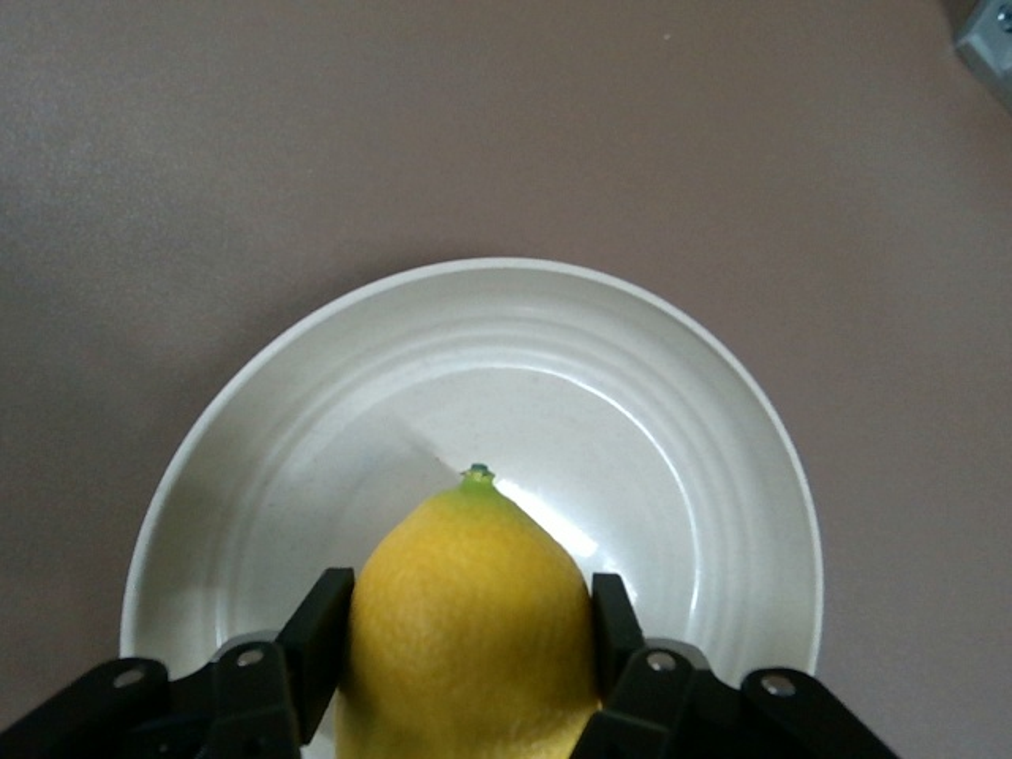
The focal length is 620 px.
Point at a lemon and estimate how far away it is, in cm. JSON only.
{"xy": [472, 639], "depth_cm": 12.1}
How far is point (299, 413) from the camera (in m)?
0.168
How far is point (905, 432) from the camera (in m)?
0.236
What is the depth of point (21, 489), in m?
0.161
